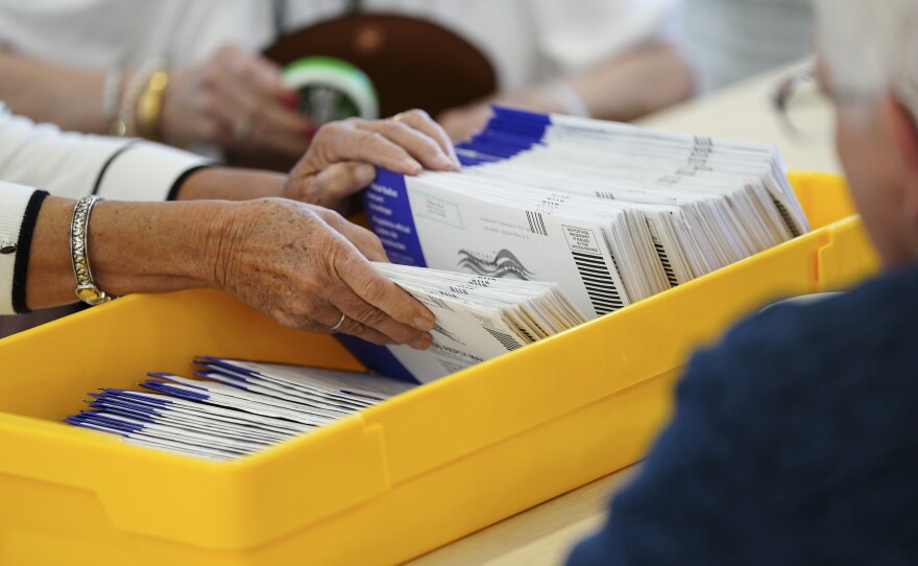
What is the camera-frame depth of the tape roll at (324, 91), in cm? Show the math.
Opposite edges: (283, 82), (372, 82)
True size across the view ~ 7.1 cm
Apparent size = 372 - 283 = 89 px
Focal length ~ 3420 px
Depth = focal length * true size / apparent size = 3420 * 7.1 / 89 = 272.8 cm
